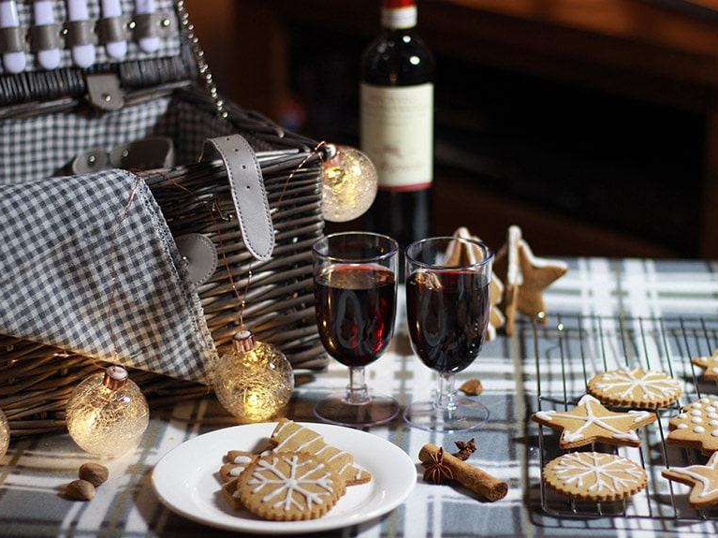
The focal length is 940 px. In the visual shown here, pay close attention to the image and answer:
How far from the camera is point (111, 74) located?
1.35 meters

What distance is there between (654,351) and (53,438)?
0.70m

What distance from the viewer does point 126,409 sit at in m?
0.91

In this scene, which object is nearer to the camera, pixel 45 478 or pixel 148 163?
pixel 45 478

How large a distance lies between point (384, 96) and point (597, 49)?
3.47 ft

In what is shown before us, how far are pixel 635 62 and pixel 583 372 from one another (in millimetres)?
1191

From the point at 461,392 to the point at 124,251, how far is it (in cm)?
40

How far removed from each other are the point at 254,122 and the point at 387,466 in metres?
0.52

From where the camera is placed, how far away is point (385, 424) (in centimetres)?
100

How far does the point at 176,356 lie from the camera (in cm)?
100

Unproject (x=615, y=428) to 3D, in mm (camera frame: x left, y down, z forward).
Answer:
(-250, 156, 918)

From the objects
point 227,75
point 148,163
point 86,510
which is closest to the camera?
point 86,510

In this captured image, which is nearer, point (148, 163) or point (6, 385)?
point (6, 385)

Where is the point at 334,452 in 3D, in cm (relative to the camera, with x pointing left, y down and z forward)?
(2, 17, 88)

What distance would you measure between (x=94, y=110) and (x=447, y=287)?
2.24 feet

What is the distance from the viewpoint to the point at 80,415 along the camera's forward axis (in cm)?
91

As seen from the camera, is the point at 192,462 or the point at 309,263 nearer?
the point at 192,462

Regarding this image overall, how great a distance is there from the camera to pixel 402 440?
3.16 feet

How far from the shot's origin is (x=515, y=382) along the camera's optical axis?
3.56 feet

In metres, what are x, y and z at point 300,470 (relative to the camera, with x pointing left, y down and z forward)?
(0.05, 0.18, 0.84)

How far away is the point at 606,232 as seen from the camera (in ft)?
7.47

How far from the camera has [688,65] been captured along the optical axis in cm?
198

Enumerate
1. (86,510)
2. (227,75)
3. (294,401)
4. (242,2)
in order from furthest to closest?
(227,75) → (242,2) → (294,401) → (86,510)
